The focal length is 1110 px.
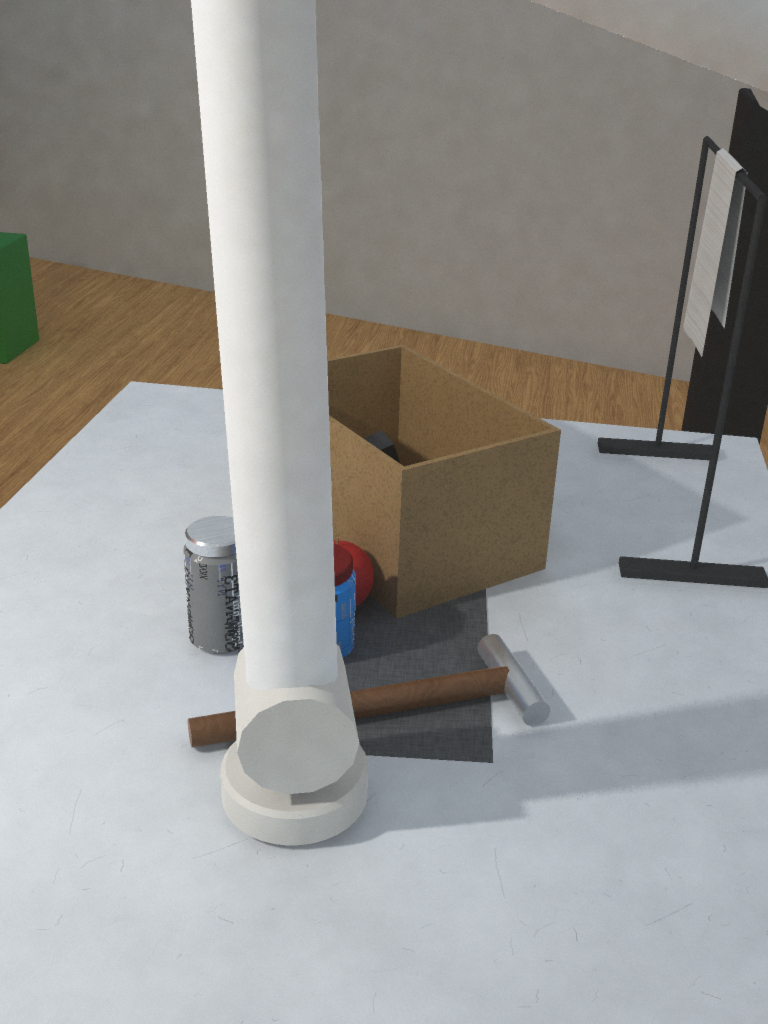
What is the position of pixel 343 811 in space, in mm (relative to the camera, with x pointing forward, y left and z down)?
(857, 31, 232)

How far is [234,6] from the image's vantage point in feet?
1.96

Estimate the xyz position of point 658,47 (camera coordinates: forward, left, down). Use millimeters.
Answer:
(659, -164, -277)

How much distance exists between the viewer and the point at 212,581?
103.3 centimetres

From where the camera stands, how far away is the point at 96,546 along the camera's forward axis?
1.26m

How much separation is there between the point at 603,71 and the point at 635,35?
2.96 m

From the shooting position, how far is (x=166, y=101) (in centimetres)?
410.9

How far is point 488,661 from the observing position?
1053mm

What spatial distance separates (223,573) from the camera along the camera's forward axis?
103.0 cm

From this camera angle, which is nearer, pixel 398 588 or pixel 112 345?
pixel 398 588

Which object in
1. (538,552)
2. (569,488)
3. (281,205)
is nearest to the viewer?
(281,205)

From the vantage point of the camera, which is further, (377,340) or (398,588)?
(377,340)

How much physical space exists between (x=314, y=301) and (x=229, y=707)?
45.3 centimetres

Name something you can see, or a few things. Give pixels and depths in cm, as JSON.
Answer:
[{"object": "hammer", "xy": [419, 694], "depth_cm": 99.6}]

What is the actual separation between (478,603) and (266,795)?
15.33 inches

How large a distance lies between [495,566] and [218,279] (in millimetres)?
591

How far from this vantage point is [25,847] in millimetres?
848

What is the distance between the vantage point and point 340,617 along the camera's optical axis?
104.2 cm
